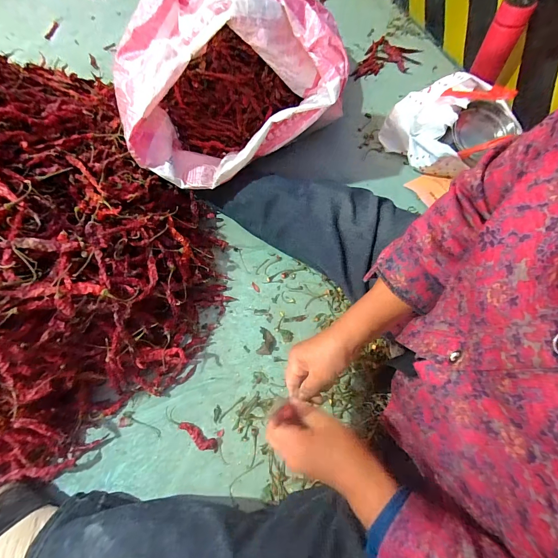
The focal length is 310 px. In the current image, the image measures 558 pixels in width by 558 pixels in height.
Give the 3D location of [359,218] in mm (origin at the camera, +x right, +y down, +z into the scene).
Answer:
(128, -96, 492)

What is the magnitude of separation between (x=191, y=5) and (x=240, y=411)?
630 mm

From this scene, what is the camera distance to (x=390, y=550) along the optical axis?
262 millimetres

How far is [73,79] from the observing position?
741 mm

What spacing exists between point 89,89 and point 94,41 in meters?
0.51

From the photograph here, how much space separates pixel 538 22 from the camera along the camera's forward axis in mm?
651

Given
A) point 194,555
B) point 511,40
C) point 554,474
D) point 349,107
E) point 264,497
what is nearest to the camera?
point 554,474

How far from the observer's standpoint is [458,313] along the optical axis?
0.837ft

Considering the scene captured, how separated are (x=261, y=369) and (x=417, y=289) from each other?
1.012 feet

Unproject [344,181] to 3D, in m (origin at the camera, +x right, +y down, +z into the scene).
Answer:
(0.155, -0.230, 0.729)

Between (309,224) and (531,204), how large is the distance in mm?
338

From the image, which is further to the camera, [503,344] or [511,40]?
[511,40]

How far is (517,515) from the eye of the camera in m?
0.19

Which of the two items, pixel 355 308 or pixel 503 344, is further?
pixel 355 308

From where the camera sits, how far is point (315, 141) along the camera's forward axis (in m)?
0.76

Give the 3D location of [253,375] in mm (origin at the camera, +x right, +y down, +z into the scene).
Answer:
(-45, 167, 533)

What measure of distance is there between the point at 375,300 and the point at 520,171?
0.17 m

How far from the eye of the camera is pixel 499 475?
0.20m

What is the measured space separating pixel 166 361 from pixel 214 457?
17.0cm

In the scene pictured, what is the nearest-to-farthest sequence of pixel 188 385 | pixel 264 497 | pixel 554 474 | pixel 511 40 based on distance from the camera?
pixel 554 474 < pixel 264 497 < pixel 188 385 < pixel 511 40

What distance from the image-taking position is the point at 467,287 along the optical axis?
0.819ft

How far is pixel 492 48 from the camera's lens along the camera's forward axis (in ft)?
2.20

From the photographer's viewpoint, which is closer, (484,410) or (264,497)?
(484,410)
